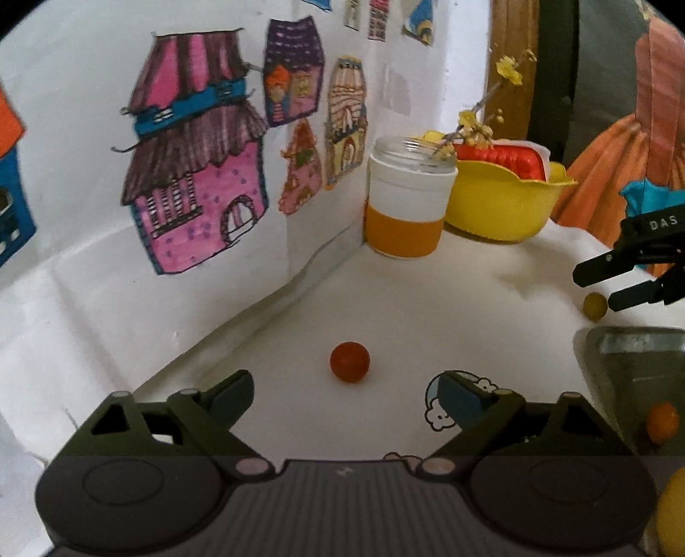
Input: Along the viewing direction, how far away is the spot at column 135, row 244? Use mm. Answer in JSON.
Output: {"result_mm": 114}
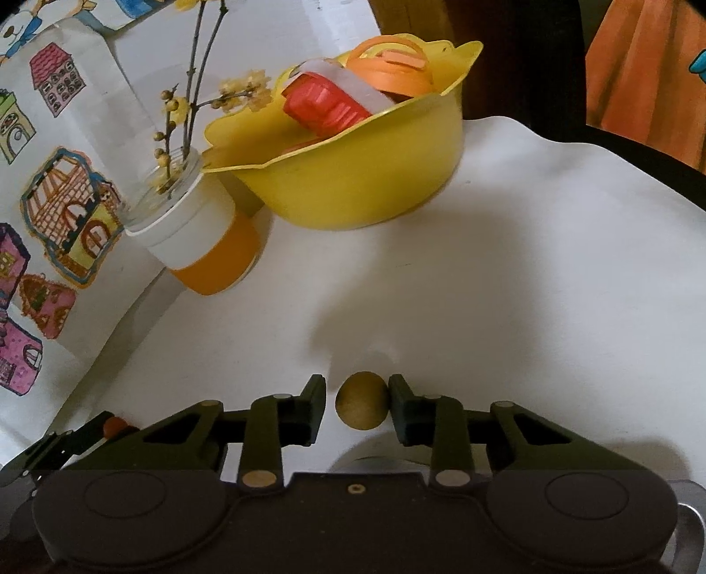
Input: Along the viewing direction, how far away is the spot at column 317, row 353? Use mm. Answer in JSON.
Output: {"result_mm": 201}
